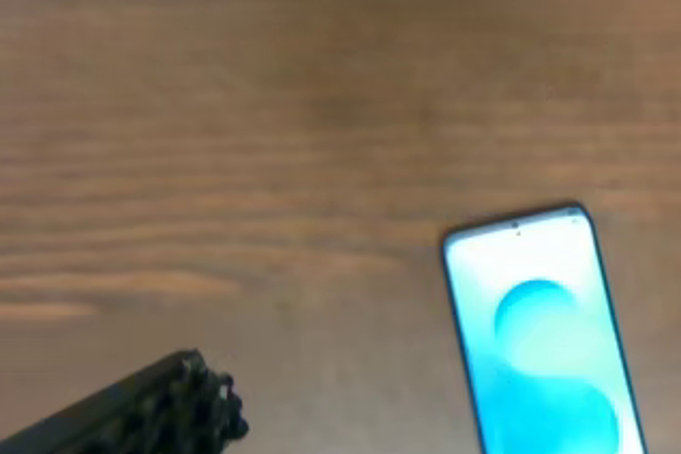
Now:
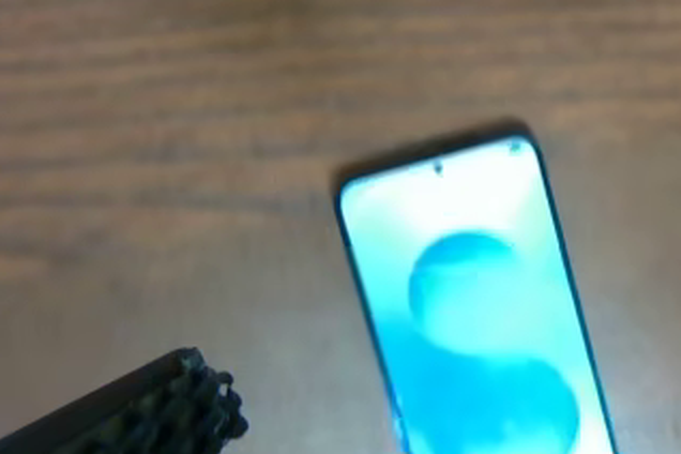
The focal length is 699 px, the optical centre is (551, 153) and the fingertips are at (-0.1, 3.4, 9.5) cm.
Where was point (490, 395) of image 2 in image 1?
[552, 413]
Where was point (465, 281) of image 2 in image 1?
[537, 319]
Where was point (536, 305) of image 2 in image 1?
[589, 342]
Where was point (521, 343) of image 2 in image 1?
[576, 371]
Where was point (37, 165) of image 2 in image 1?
[241, 217]
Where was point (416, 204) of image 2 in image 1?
[501, 256]
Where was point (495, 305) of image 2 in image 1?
[558, 339]
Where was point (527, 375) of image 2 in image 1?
[581, 398]
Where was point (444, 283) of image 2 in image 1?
[521, 319]
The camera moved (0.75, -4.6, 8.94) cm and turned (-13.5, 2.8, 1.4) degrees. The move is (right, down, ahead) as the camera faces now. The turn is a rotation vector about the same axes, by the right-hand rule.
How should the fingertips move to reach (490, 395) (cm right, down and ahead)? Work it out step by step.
Match in image 1: (552, 413)
Lens distortion: small
With the camera's turn undone = (552, 413) rotated by (13.5, -2.8, -1.4) degrees = (523, 238)
Parallax in y = 238 - 395 = -157 px
Pixels from centre = 238 - 153 = 85 px
Depth = (focal length · move down - pixels from centre · move ahead) / parallax = (699 · (-4.6) - 85 · 8.94) / (-157) = (-3215.4 - 759.9) / (-157) = -3975.3 / (-157) = 25.3 cm
Right of the camera = (x - centre x) · depth / focal length = (490 - 551) · 25.3 / 699 = -2.2 cm
Down from the camera = (y - centre y) · depth / focal length = (395 - 153) · 25.3 / 699 = 8.8 cm
From the fingertips = (right, down, depth) - fingertips = (-2.2, 8.8, 25.3) - (-0.1, 3.4, 9.5) = (-2.1, 5.4, 15.8) cm
Is that point where the fingertips would close? no
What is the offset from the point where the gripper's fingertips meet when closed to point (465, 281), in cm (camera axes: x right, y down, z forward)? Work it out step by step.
Match in image 1: (537, 319)
Lens distortion: small
With the camera's turn undone = (537, 319) rotated by (13.5, -2.8, -1.4) degrees = (505, 152)
Parallax in y = 152 - 281 = -129 px
Pixels from centre = 152 - 153 = -1 px
Depth = (focal length · move down - pixels from centre · move ahead) / parallax = (699 · (-4.6) - (-1) · 8.94) / (-129) = (-3215.4 - (-8.94)) / (-129) = -3206.46 / (-129) = 24.9 cm
Right of the camera = (x - centre x) · depth / focal length = (465 - 551) · 24.9 / 699 = -3.1 cm
Down from the camera = (y - centre y) · depth / focal length = (281 - 153) · 24.9 / 699 = 4.6 cm
From the fingertips = (right, down, depth) - fingertips = (-3.1, 4.6, 24.9) - (-0.1, 3.4, 9.5) = (-3.0, 1.2, 15.4) cm
Is that point where the fingertips would close? no
